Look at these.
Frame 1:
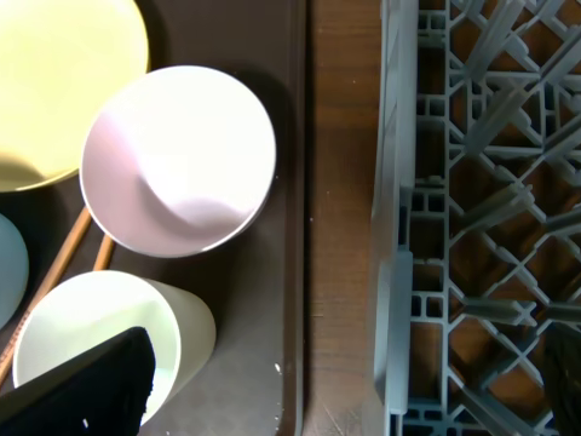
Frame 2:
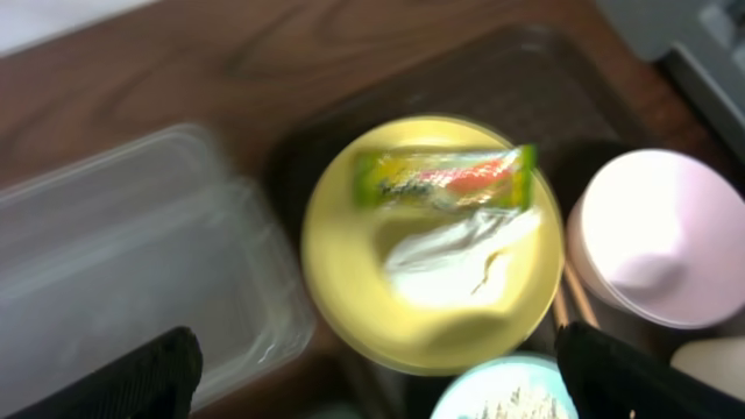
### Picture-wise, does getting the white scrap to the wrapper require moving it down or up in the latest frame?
up

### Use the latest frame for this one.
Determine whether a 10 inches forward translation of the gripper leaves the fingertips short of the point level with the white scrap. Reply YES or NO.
NO

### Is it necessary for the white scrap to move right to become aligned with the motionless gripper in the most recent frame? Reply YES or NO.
NO

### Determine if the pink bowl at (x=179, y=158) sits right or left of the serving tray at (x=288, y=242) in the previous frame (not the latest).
left

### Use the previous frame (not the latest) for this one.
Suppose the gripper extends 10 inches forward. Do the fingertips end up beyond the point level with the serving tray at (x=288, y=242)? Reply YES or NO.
YES

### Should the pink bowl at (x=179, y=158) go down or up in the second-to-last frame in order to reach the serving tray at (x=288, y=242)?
down

